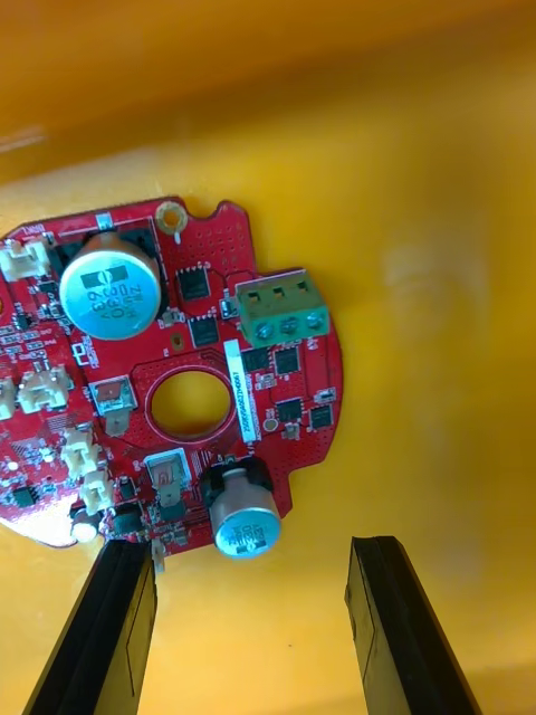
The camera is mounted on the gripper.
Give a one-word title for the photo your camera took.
Electronics
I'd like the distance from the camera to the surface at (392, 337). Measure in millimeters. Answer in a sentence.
From the viewpoint of this photo, the surface at (392, 337) is 106 mm away.
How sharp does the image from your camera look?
Slightly soft and grainy
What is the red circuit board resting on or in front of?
The red circuit board is against a smooth yellow-orange surface.
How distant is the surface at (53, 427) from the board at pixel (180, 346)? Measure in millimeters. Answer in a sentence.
The straight-line distance between the board at pixel (180, 346) and the surface at (53, 427) is 34 mm.
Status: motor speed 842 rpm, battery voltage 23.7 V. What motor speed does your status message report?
The reported motor speed is 842 rpm.
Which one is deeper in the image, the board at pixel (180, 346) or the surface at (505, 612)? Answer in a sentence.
Checking the surface at (505, 612) against the board at pixel (180, 346), the farther from the camera turns out to be the surface at (505, 612).
